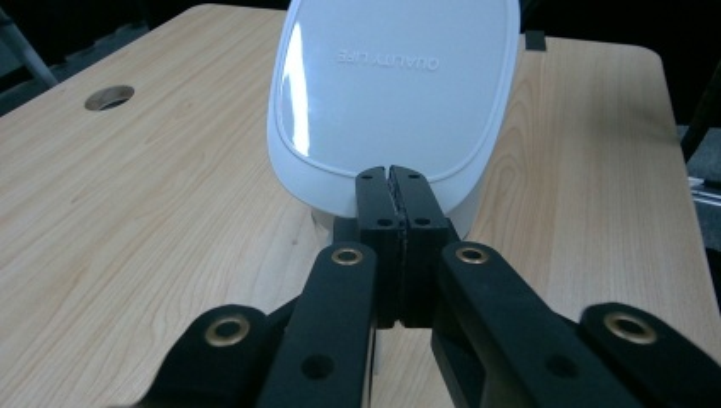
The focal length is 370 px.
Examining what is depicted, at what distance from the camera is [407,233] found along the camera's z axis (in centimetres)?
8.6

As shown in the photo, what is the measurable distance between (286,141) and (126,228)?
0.601 ft

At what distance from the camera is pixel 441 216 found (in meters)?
0.09

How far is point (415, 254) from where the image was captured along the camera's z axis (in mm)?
86

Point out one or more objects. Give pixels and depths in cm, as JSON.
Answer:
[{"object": "lid", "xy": [395, 85], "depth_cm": 14.9}]

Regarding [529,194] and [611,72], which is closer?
[529,194]

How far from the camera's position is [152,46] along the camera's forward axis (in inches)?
18.44

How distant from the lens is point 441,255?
7.8cm

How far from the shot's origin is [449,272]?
74 mm

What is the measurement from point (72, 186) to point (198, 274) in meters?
0.16

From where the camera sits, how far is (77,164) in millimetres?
316

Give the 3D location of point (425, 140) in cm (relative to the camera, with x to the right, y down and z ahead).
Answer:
(2.5, -2.4, 14.1)

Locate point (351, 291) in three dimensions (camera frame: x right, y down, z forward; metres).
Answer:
(-0.002, 0.016, 0.067)

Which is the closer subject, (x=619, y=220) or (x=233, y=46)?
(x=619, y=220)

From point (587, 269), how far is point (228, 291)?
0.697 feet

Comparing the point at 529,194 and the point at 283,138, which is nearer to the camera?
the point at 283,138

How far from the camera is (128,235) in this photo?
256 mm

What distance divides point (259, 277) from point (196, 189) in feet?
0.34
